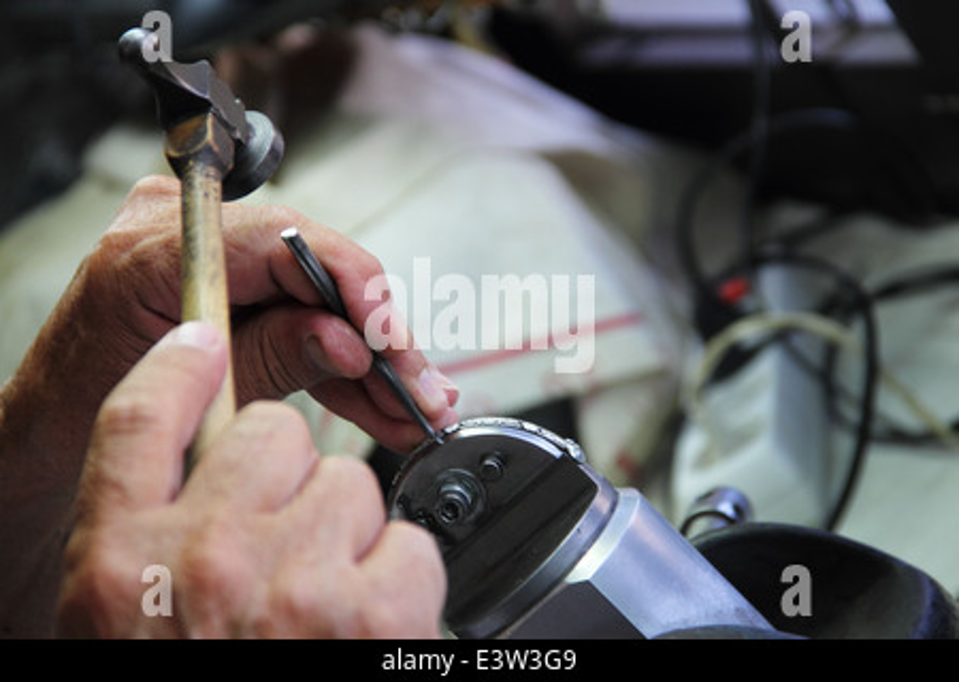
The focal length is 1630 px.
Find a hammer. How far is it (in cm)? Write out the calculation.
Pixel: (207, 182)
Edges: (194, 67), (194, 463)
Span in pixels = 463 - 67 = 396 px
True span ~ 10.2 cm
Depth = focal length * true span / span in pixels = 1630 * 10.2 / 396 = 42.0 cm
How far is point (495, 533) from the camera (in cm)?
43.7
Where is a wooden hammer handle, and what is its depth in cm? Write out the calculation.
Pixel: (205, 248)
Edges: (188, 474), (201, 116)
Span in pixels = sqrt((201 - 188)**2 + (474 - 116)**2) = 358 px
True span ~ 9.0 cm
Depth = focal length * true span / span in pixels = 1630 * 9.0 / 358 = 41.0 cm
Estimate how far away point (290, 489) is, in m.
0.38
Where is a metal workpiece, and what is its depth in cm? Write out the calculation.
Pixel: (555, 542)
Edges: (401, 469), (768, 627)
Span in pixels = sqrt((768 - 401)**2 + (627 - 469)**2) = 400 px
True span ~ 10.5 cm
Depth = focal length * true span / span in pixels = 1630 * 10.5 / 400 = 42.8 cm
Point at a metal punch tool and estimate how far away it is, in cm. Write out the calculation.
Pixel: (339, 312)
Edges: (286, 229), (437, 442)
Span in pixels = sqrt((437 - 286)**2 + (442 - 229)**2) = 261 px
True span ~ 7.4 cm
Depth = focal length * true span / span in pixels = 1630 * 7.4 / 261 = 46.2 cm
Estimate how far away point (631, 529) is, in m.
0.42
